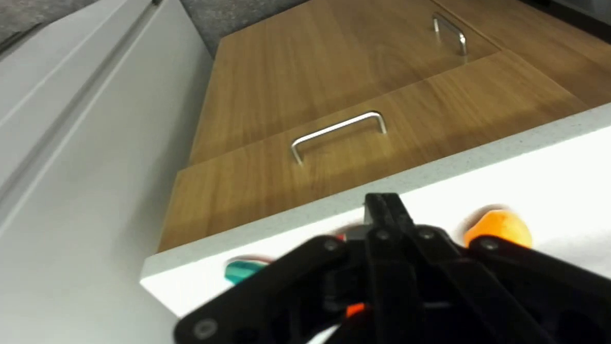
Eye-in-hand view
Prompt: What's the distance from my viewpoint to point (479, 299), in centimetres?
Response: The camera is 8.9 cm from point (479, 299).

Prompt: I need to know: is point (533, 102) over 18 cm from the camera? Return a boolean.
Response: true

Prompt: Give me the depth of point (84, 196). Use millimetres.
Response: Maybe 442 mm.

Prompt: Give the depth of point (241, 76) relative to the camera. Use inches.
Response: Roughly 28.9 in from the viewpoint.

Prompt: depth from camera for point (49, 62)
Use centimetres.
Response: 54.1 cm or so.

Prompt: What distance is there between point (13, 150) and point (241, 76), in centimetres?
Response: About 42.0 cm, straight-line.

